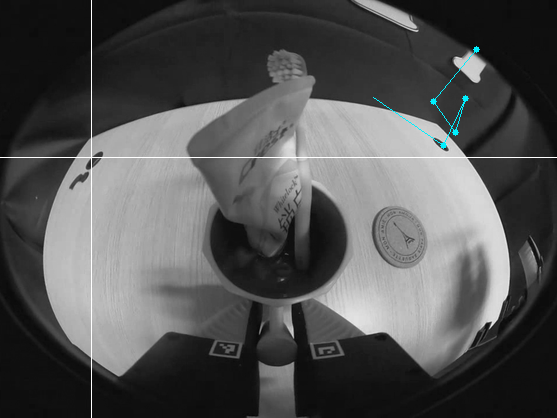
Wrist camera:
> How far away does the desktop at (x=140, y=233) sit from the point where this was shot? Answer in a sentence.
Its depth is about 185 millimeters.
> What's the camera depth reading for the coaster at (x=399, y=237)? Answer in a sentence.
The camera is 201 millimeters from the coaster at (x=399, y=237).
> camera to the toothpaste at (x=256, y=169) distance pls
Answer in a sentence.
That's 62 millimeters.
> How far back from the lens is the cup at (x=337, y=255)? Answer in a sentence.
It's about 92 millimeters away.
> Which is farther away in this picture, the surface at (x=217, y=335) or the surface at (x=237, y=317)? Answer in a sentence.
The surface at (x=237, y=317) is the farther one.
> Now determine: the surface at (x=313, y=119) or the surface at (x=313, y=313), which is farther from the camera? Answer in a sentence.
The surface at (x=313, y=119) is more distant.
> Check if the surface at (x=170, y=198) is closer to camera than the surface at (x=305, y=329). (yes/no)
no
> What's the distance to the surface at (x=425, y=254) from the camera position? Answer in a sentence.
Its depth is about 194 millimeters.
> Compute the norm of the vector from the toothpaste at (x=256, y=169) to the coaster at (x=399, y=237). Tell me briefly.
Roughly 222 millimeters.
